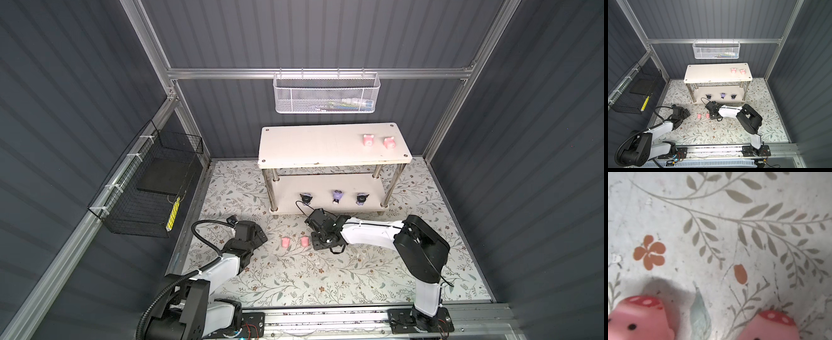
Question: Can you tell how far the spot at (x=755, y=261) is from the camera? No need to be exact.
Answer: Approximately 0.09m

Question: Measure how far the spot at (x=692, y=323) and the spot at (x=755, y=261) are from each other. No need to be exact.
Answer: Approximately 0.05m

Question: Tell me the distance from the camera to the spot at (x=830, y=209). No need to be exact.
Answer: Approximately 0.08m

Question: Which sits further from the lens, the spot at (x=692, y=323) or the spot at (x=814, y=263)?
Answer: The spot at (x=692, y=323)

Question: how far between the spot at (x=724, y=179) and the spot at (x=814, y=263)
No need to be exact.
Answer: Approximately 0.06m

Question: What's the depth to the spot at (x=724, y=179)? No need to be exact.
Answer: Approximately 0.10m

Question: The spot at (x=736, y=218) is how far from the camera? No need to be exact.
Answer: Approximately 0.09m

